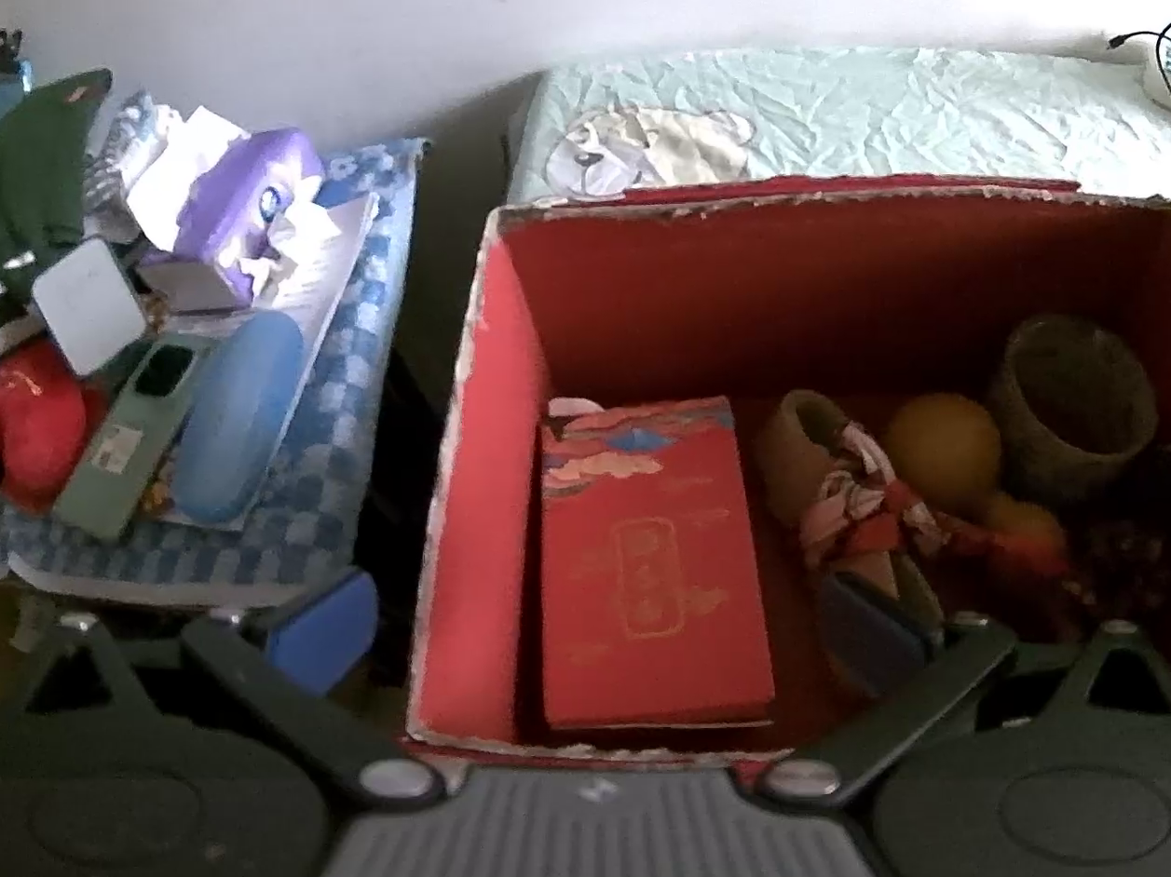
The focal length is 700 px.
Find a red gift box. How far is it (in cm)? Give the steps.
Pixel: (651, 601)
Endpoints: (542, 577), (754, 559)
Size in the image = √((754 - 542)² + (577 - 559)²) = 213 px
Actual size ≈ 8.2 cm
Distance from the camera = focal length × actual size / size in the image = 700 × 8.2 / 213 = 26.9 cm
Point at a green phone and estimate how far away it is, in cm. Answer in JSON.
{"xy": [123, 454], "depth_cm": 39.2}
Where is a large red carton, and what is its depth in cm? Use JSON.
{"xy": [889, 290], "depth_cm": 27.9}
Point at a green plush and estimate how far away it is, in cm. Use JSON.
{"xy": [34, 182], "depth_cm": 39.3}
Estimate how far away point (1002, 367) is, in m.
0.27
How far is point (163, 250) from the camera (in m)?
0.44
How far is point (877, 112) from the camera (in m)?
0.49
